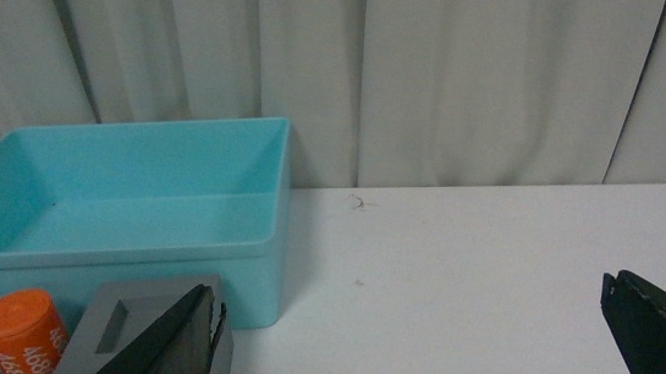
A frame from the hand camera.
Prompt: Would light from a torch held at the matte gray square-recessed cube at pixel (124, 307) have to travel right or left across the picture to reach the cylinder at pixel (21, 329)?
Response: Left.

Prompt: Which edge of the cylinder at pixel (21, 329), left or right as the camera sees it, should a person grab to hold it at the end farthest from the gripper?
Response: Left.

